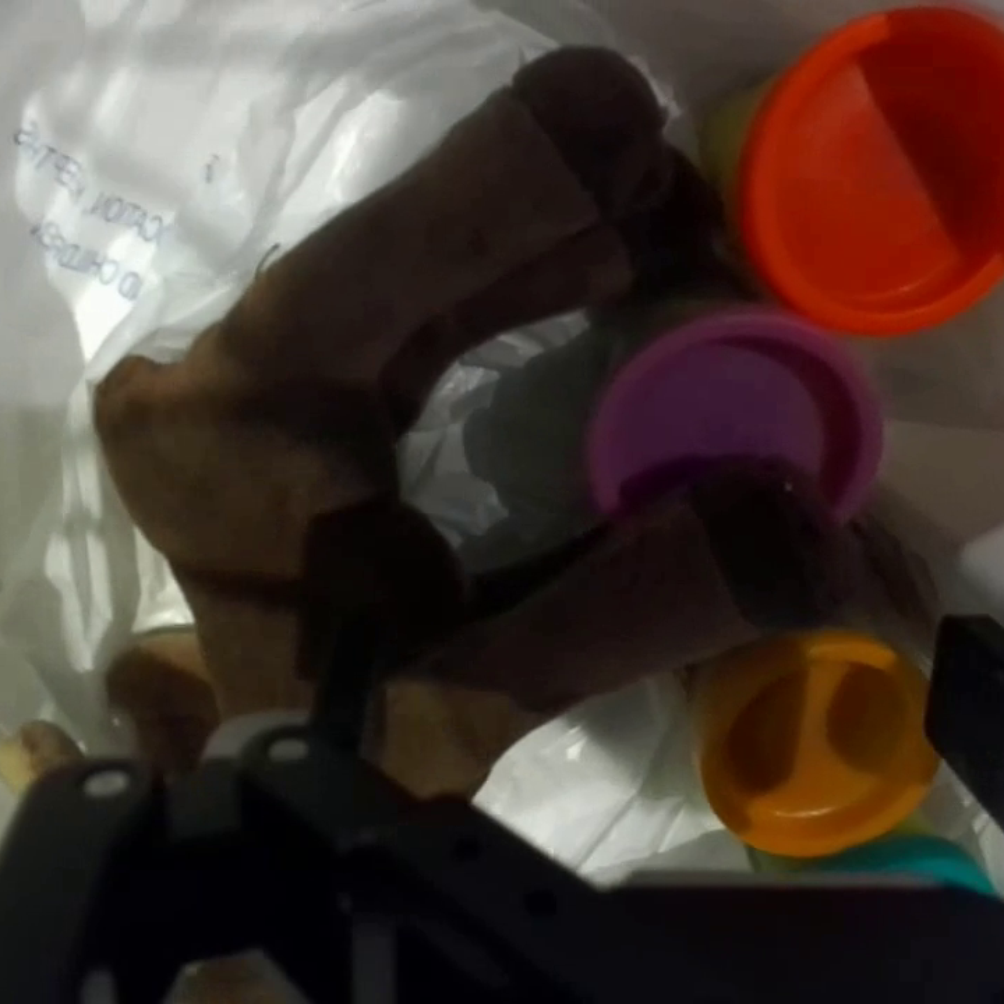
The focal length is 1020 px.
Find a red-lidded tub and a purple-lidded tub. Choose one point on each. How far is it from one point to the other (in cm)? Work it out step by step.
Red-lidded tub: at (898, 166), depth ≈ 17.0 cm
Purple-lidded tub: at (738, 392), depth ≈ 18.1 cm
Difference in the image plane ≈ 4.4 cm
Depth difference = 18.1 − 17.0 = 1.1 cm
Distance = √(difference in the image plane² + depth difference²) = √(4.4² + 1.1²) = 4.5 cm
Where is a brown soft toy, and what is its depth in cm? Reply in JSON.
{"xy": [227, 462], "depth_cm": 18.4}
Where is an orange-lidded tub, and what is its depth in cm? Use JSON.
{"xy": [812, 746], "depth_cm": 21.1}
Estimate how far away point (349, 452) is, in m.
0.186
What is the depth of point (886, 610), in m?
0.213
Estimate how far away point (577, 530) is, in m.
0.233
